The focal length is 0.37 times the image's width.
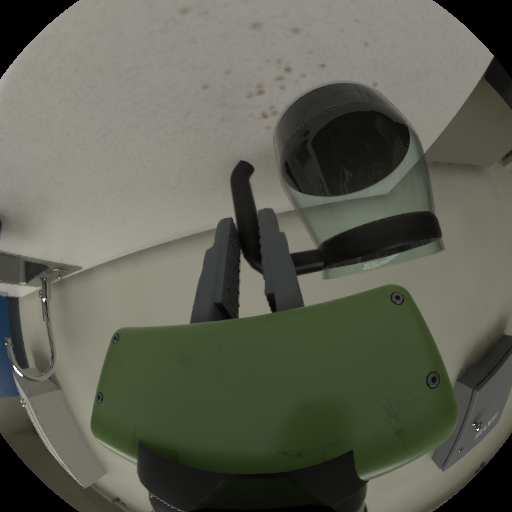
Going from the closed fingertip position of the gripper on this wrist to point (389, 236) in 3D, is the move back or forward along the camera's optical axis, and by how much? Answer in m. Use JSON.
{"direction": "back", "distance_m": 0.065}

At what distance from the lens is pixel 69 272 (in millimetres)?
364

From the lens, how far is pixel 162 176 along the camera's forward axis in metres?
0.17

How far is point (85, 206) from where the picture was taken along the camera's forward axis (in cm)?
16.2

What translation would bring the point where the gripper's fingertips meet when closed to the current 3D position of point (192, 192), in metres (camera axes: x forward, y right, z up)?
(0.072, -0.073, 0.048)

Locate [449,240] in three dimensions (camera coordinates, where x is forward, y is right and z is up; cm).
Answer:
(26.4, 44.4, 3.6)

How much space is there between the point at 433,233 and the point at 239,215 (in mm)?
127

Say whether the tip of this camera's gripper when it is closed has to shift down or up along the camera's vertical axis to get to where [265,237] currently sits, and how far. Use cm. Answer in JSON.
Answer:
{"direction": "down", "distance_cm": 2.2}

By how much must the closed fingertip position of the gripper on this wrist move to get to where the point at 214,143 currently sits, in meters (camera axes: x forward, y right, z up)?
(0.001, -0.031, 0.069)

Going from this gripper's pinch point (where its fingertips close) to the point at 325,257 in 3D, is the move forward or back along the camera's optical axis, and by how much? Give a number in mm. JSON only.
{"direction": "back", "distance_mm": 29}

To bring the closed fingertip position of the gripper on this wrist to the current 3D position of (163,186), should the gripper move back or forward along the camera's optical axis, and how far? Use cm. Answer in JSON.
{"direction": "forward", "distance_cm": 4.3}

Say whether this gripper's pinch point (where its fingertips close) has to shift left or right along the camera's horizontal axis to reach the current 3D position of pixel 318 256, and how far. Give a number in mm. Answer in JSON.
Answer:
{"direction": "right", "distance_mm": 47}

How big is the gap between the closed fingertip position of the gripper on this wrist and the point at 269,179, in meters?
0.10

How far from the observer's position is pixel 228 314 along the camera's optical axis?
0.08 meters

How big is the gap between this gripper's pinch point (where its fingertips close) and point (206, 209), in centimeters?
14.7

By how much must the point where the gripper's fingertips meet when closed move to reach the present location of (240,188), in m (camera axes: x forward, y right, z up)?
(-0.009, -0.006, 0.019)

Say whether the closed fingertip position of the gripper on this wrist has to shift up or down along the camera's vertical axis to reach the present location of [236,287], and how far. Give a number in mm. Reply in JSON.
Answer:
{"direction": "down", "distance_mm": 48}

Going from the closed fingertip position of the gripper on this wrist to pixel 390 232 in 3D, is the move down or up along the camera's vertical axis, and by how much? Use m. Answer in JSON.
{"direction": "down", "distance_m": 0.019}
